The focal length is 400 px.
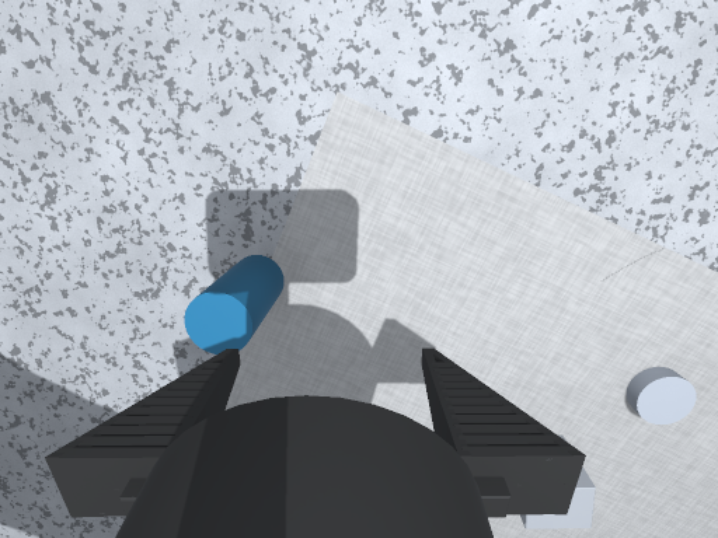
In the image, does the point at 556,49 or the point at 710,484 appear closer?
the point at 556,49

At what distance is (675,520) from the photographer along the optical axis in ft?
0.894

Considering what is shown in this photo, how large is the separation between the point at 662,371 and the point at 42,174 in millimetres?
374

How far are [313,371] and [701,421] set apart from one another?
244mm

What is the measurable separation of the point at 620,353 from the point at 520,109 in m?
0.154

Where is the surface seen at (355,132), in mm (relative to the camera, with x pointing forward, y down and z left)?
(209, -71, 2)

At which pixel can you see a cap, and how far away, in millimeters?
[661,395], 233 millimeters

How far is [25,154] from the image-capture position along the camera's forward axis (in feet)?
0.732

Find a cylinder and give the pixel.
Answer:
(234, 304)

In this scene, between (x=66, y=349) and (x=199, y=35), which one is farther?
(x=66, y=349)

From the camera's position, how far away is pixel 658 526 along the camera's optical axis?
0.275m

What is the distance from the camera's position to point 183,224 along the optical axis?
0.231 meters

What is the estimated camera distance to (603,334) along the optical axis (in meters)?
0.235

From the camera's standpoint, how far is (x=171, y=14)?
199 mm

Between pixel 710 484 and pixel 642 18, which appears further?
pixel 710 484

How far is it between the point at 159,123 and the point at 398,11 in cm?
13.6

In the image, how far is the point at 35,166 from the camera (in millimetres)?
225

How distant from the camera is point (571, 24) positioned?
19.2cm

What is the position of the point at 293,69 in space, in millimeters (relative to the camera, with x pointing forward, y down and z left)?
(204, -102, 33)
